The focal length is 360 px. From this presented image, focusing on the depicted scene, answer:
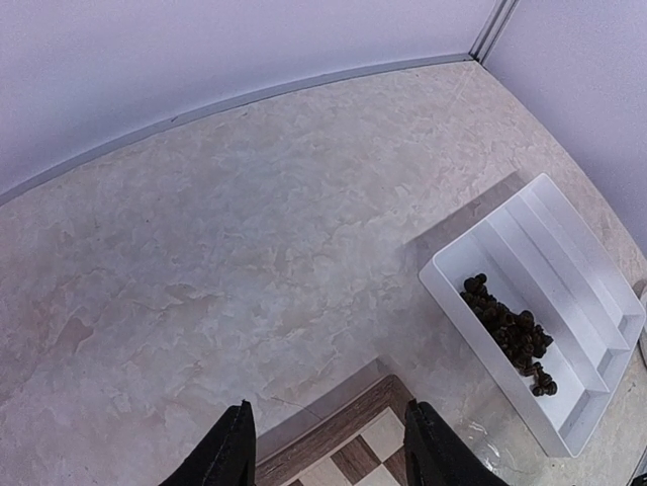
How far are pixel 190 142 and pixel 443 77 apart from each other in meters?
0.438

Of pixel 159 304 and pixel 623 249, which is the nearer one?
pixel 159 304

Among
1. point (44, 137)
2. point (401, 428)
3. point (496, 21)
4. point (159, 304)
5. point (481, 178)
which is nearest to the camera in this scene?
point (401, 428)

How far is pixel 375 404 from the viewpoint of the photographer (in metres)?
0.264

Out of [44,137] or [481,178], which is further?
[481,178]

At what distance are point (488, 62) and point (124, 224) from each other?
77.3cm

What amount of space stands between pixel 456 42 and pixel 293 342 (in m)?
0.663

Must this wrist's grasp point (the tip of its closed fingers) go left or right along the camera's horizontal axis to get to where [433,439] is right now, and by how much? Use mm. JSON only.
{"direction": "right", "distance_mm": 24}

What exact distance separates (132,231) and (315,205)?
7.51 inches

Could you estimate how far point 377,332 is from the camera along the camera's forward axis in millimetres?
320

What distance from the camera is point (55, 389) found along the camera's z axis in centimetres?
23.4

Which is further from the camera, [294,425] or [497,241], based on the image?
[497,241]

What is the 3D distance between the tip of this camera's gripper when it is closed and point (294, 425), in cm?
20.0

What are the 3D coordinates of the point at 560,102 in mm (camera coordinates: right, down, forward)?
(475, -283, 573)

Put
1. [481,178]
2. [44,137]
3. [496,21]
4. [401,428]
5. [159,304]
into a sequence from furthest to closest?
[496,21] > [481,178] > [44,137] > [159,304] > [401,428]

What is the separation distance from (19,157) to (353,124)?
43.0 cm

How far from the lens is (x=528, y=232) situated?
0.412 m

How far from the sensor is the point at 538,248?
407mm

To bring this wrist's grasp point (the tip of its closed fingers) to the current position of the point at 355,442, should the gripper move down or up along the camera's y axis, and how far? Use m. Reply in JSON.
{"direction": "down", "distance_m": 0.102}

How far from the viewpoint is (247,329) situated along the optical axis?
299 millimetres

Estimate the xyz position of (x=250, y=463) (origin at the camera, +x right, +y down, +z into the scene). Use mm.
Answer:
(-22, 64, 89)

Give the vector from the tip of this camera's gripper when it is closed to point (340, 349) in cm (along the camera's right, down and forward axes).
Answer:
(1.2, 4.3, 21.2)

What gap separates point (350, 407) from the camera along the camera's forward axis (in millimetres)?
260

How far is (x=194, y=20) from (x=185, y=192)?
0.646ft

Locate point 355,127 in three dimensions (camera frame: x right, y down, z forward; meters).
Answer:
(0.039, -0.150, 0.444)

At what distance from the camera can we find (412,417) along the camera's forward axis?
0.290 ft

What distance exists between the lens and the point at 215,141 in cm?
39.2
